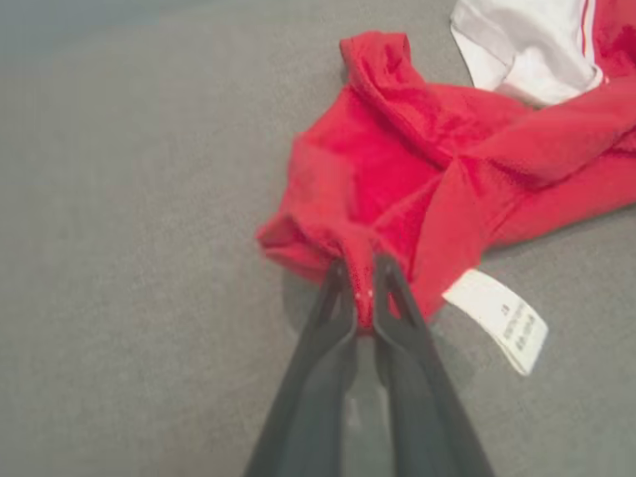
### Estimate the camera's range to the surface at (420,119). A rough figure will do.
24 cm

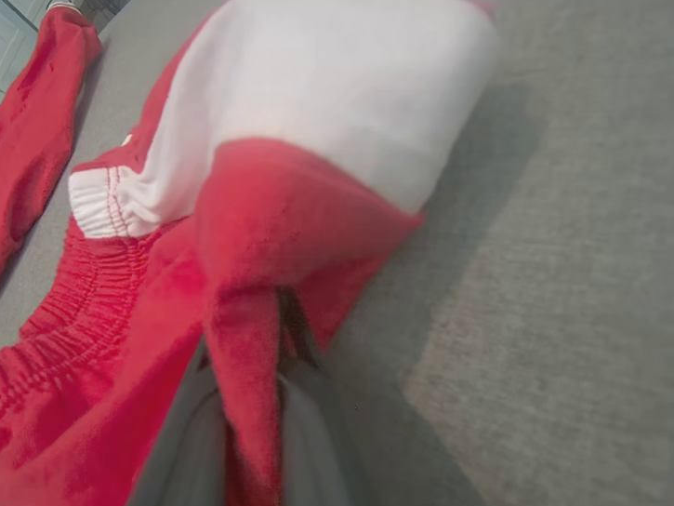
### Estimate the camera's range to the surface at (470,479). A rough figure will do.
10 cm

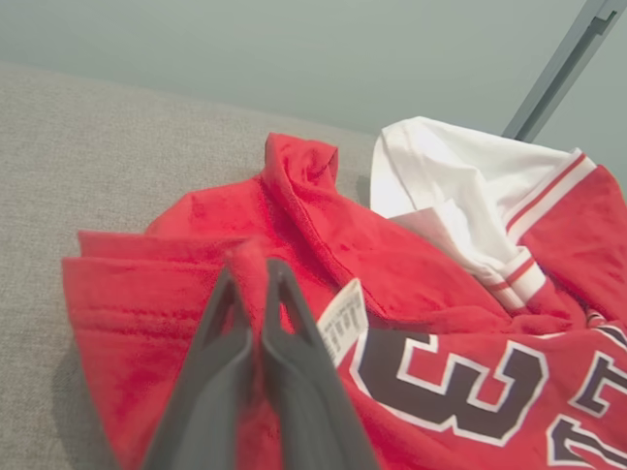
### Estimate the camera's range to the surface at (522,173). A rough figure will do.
29 cm

